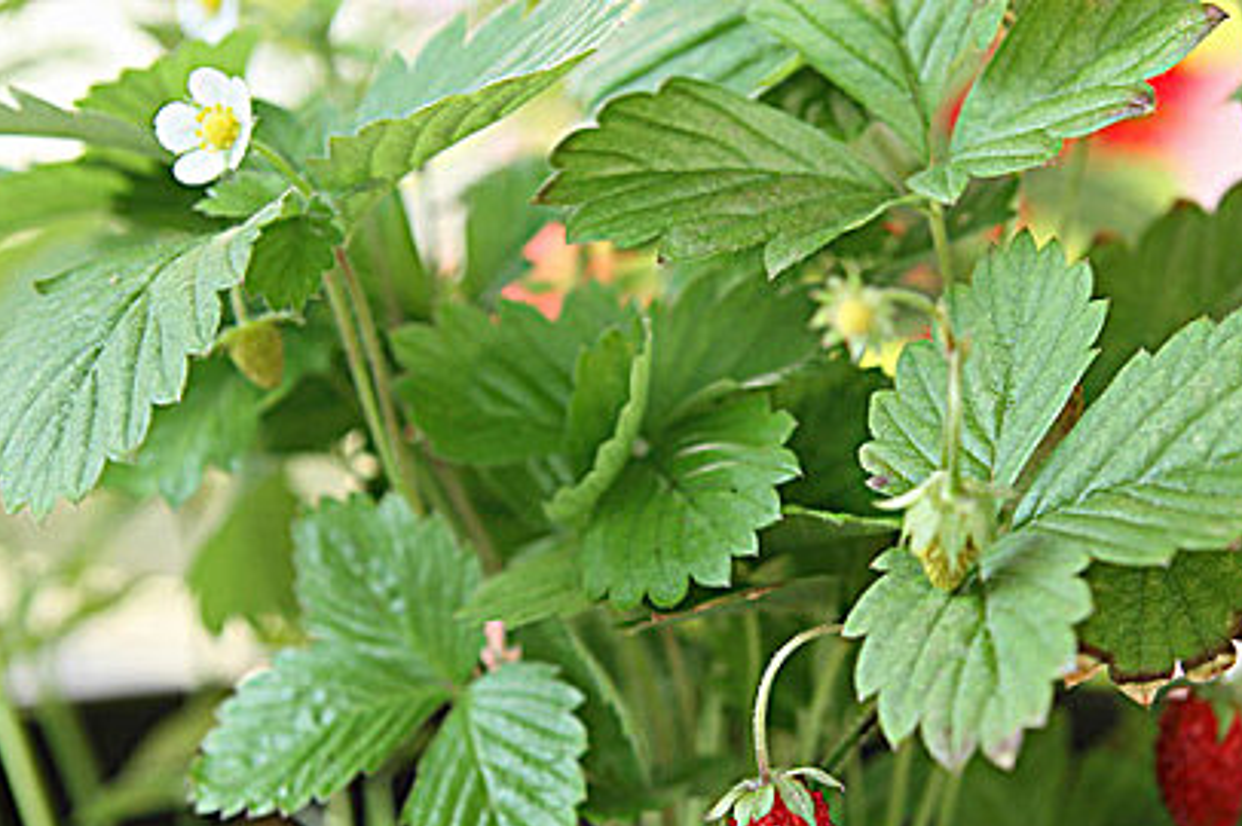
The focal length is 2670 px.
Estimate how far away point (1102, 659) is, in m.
0.265
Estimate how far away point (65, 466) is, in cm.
26.9
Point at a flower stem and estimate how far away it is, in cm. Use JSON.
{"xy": [946, 347], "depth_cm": 24.5}
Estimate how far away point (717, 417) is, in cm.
30.4
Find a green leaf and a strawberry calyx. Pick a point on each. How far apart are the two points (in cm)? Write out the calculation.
Green leaf: pixel (1225, 439), depth ~ 25.0 cm
Strawberry calyx: pixel (769, 790), depth ~ 26.7 cm
Difference across the image ~ 5.5 cm
Depth difference = 26.7 - 25.0 = 1.7 cm
Straight-line distance = sqrt(difference across the image**2 + depth difference**2) = sqrt(5.5**2 + 1.7**2) = 5.8 cm
